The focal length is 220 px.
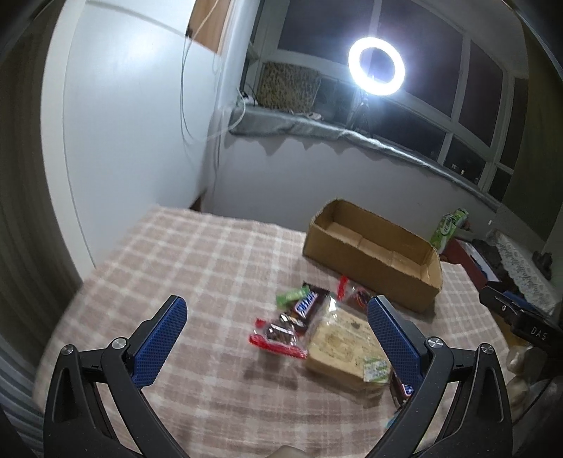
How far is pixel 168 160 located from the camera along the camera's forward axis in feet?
1.497

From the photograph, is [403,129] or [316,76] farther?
[403,129]

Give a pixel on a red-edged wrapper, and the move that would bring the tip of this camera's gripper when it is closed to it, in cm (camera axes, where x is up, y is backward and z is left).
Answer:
(277, 340), offset (-6.7, -6.1, 0.0)

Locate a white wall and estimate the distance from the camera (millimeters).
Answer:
[133,127], 284 millimeters

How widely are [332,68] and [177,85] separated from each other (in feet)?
3.926

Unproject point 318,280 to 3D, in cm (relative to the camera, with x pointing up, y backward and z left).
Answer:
(-7.5, -33.9, -6.6)

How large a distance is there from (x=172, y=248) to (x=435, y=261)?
49.6 centimetres

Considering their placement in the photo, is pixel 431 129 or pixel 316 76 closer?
pixel 316 76

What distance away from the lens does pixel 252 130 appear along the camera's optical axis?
709mm

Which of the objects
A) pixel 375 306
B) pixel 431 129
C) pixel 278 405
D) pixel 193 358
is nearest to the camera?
pixel 375 306

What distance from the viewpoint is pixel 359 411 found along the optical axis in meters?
0.166

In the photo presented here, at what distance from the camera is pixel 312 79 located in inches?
44.23

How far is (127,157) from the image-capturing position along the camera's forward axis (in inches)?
11.60

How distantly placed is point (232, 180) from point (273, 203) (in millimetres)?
189

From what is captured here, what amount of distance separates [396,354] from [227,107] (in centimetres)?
83.1

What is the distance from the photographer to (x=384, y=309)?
8.9cm

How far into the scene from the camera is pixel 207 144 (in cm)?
70.7

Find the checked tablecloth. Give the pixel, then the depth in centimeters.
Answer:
(197, 254), 33.3 centimeters

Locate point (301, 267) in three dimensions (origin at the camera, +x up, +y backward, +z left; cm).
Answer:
(-5.5, -35.7, -4.0)

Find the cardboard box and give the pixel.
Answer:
(369,259)

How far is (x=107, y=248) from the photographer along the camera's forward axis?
0.939 ft
